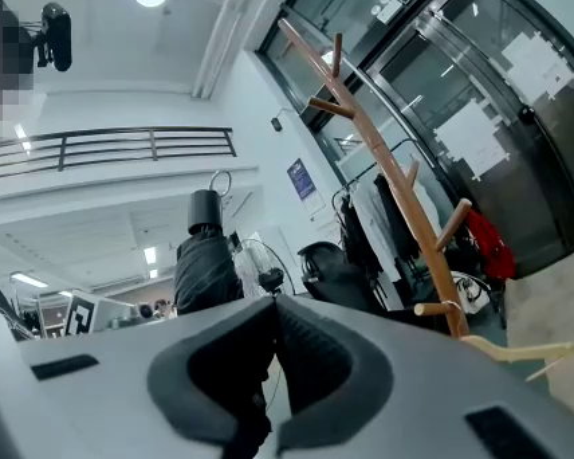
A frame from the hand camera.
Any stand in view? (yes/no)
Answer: Yes.
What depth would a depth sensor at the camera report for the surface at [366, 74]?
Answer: 5.3 ft.
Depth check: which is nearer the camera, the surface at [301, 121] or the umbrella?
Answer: The umbrella.
